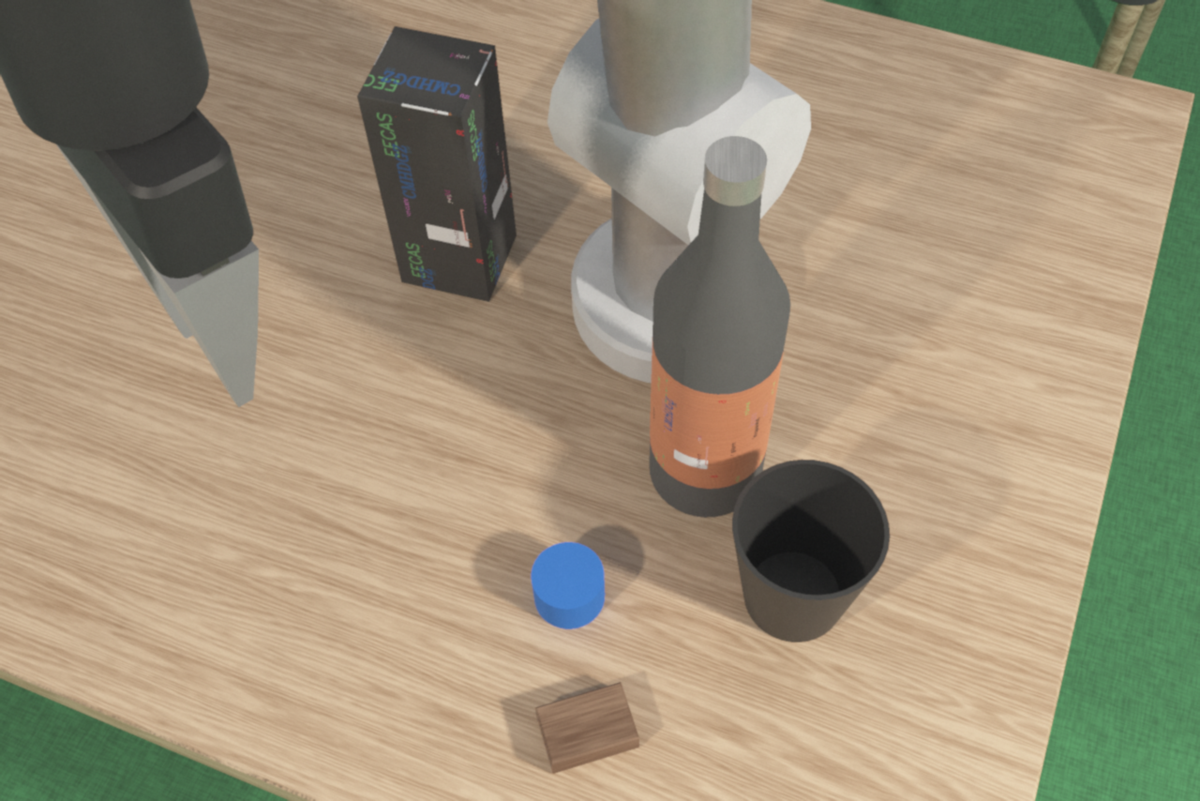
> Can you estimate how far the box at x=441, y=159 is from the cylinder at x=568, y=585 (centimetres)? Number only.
28.2
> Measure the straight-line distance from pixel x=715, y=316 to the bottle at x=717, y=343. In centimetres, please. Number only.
1.7
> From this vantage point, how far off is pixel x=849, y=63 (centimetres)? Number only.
109.1
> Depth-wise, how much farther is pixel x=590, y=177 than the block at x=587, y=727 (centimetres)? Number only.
25.4
